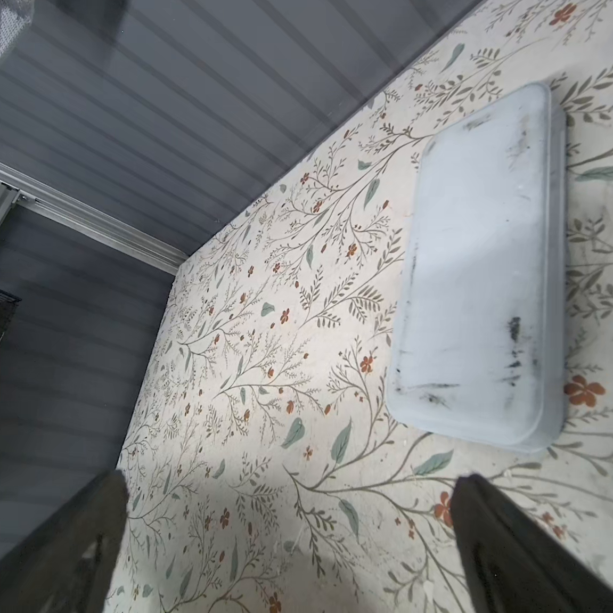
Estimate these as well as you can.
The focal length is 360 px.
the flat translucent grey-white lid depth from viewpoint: 0.195 meters.
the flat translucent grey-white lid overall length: 0.197 meters.
